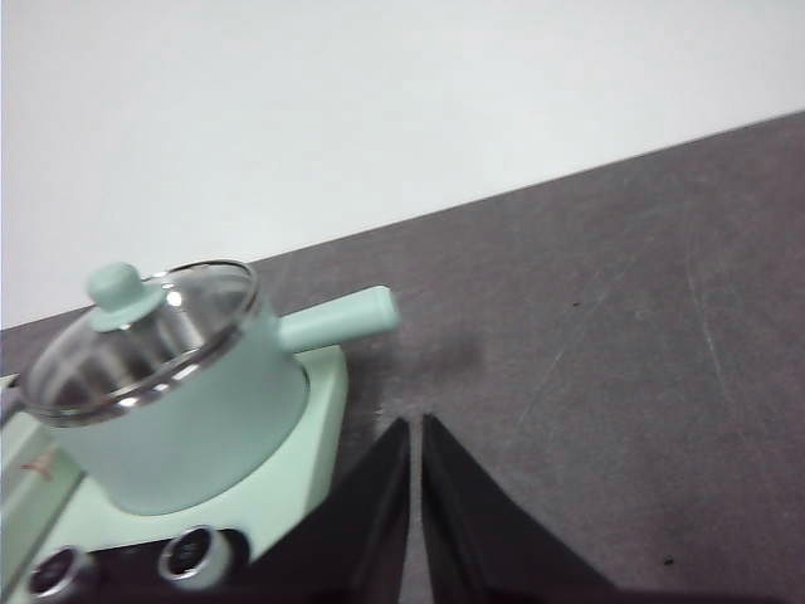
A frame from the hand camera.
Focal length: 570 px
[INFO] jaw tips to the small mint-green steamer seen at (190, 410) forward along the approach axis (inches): 7.0
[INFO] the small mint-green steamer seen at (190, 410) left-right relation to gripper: left
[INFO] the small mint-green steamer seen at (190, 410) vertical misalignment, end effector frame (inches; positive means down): 4.1
